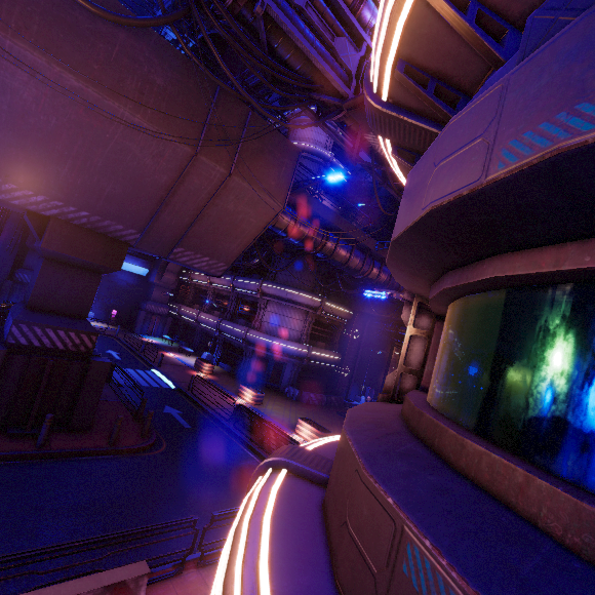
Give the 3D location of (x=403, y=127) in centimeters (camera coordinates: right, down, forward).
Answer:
(118, -191, 367)

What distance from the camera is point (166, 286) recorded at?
41.0m

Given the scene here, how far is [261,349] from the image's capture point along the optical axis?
95.7 ft

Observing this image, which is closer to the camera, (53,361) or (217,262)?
(53,361)

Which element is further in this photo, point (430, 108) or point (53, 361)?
point (53, 361)

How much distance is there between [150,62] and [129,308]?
3681 cm

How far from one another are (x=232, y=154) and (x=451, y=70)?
34.8 feet

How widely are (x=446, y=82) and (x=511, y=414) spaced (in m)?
2.79

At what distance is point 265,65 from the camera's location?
1029 cm

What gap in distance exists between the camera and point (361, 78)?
1231cm

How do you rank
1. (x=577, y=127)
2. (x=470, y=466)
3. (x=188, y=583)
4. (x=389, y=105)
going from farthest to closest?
(x=188, y=583), (x=389, y=105), (x=470, y=466), (x=577, y=127)

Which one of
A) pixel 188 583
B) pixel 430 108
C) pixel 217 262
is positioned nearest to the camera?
pixel 430 108

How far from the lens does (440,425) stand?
2.34m

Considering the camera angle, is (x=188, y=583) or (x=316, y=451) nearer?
(x=316, y=451)

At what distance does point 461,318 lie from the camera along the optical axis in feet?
9.45

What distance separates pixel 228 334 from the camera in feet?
107

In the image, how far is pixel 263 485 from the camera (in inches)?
114

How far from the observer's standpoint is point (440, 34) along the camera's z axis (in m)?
2.59

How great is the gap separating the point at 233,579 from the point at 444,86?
158 inches

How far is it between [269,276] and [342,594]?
29.5 m

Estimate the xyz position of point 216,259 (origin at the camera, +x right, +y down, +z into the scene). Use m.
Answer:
(-3.81, -1.82, 15.28)

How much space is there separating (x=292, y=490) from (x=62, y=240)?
503 inches

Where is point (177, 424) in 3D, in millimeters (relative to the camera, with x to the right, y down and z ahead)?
(-5978, 6282, 16325)
